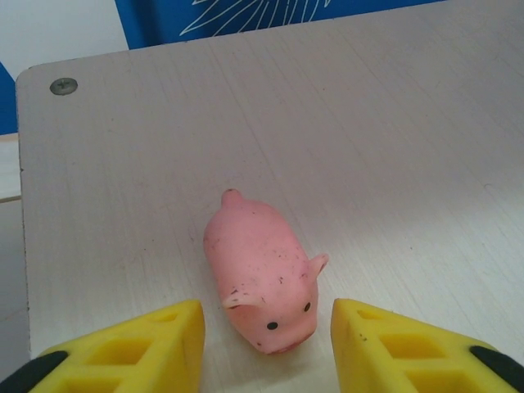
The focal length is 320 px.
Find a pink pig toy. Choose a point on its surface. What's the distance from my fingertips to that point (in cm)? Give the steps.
Where the fingertips would meet: at (267, 316), depth ≈ 9.4 cm
Pink pig toy: at (264, 273), depth ≈ 8.7 cm
Ahead = object depth - fingertip depth = 8.7 - 9.4 = -0.7 cm
Right of the fingertips ≈ -0.1 cm
Down from the fingertips ≈ -1.4 cm
Distance = √(ahead² + right² + down²) = √((-0.7)² + (-0.1)² + (-1.4)²) = 1.6 cm
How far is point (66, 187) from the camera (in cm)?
12.4
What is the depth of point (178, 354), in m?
0.071
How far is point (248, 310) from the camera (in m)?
0.085
